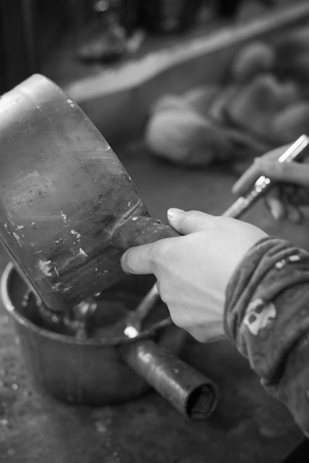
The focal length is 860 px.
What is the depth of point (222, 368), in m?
0.839
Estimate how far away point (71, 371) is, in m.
0.729
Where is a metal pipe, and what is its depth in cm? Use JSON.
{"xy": [173, 379], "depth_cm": 65.4}
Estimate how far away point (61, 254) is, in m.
0.634
